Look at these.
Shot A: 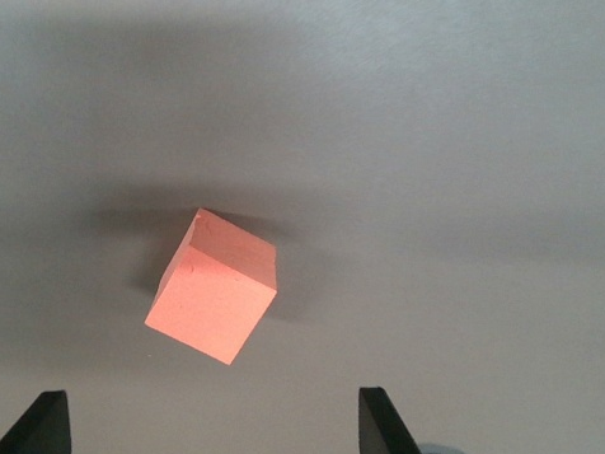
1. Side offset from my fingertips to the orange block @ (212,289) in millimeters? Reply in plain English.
About 8 millimeters to the left.
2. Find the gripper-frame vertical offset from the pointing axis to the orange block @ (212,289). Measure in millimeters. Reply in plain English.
Nudge it 4 millimeters up.
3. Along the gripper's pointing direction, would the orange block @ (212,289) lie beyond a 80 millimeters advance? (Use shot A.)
Yes.
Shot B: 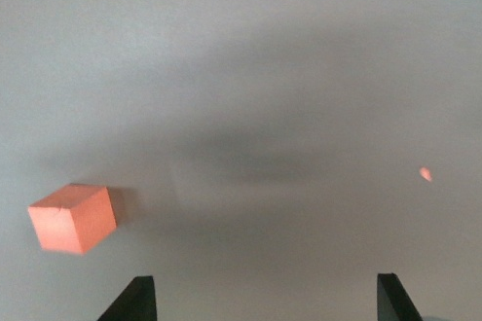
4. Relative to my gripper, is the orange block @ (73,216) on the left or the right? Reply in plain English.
Left, judging by the image.
